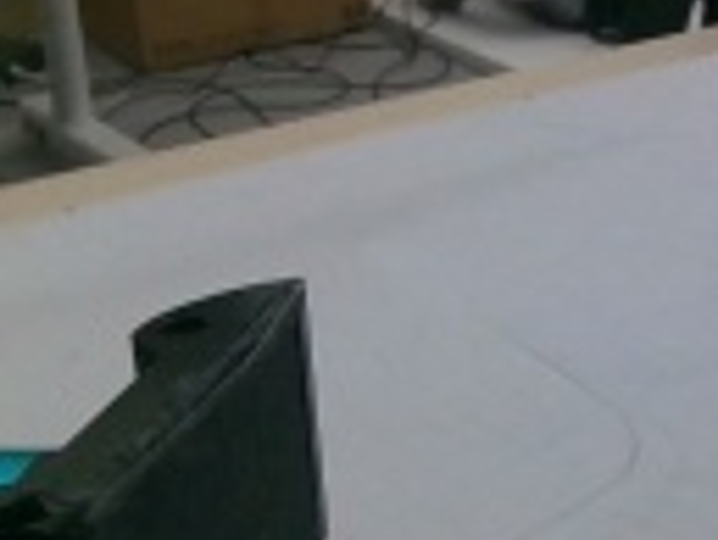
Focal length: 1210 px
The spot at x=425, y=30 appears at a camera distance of 2.602 m.
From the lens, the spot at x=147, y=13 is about 2.443 m away.
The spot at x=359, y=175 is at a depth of 0.471 m.
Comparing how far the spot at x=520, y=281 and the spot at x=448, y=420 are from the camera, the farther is the spot at x=520, y=281.
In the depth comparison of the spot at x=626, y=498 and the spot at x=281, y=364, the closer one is the spot at x=281, y=364.
